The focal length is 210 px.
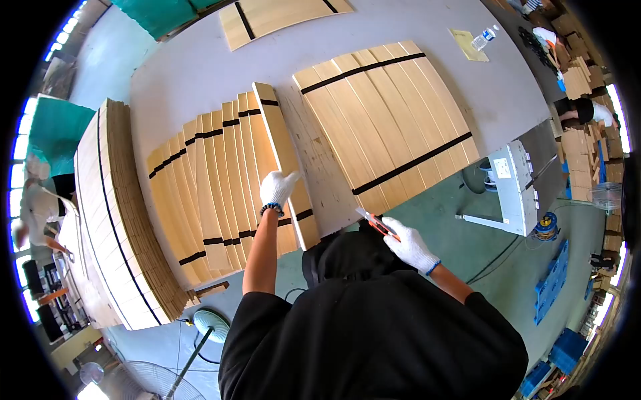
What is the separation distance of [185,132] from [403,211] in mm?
1395

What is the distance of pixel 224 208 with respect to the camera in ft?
1.94

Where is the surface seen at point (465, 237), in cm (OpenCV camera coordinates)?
(121.7, 28.8, 144.6)

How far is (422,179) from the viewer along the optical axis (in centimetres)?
61.6

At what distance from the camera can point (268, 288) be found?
0.38m

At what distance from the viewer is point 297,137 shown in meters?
0.63

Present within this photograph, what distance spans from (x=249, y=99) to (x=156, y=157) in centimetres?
44.4

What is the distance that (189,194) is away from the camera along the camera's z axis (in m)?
0.58

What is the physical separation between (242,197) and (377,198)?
0.41 metres

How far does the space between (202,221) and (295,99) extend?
511 millimetres

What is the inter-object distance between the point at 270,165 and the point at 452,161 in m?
0.62

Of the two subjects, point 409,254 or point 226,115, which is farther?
point 226,115

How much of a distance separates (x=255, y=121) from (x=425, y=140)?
55.9 centimetres

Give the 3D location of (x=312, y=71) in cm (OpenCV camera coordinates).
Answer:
(-4.2, -45.1, 59.2)

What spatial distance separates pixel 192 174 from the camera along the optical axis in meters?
0.58

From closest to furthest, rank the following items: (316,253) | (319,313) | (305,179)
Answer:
(319,313) → (316,253) → (305,179)

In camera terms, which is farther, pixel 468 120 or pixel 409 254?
pixel 468 120

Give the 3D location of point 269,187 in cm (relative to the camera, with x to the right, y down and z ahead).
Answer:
(-14.2, -4.3, 51.7)

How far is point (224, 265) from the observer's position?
24.09 inches

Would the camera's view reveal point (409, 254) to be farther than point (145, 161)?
No

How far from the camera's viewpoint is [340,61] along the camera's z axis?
590 millimetres

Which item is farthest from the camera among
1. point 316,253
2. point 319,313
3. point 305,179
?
point 305,179

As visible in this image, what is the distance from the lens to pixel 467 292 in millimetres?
333
